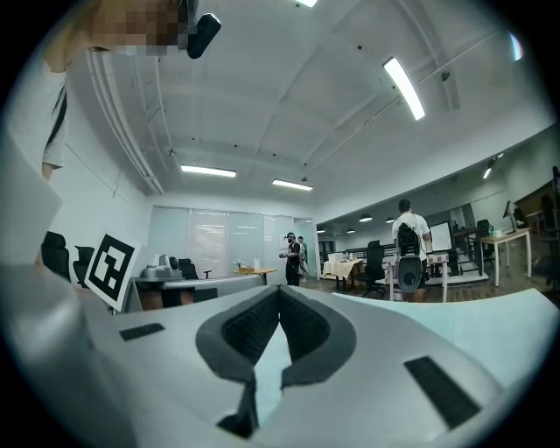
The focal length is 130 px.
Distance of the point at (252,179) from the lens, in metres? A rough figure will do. Depth: 4.36 m.
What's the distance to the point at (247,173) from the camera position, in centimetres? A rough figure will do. Estimated at 400 cm.
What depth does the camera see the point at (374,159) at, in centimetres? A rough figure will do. It's about 296 cm away.
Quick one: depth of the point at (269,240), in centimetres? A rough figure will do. I'd say 415 cm.
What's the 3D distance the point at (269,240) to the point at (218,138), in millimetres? I'd say 3174 mm.
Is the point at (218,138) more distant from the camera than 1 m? yes
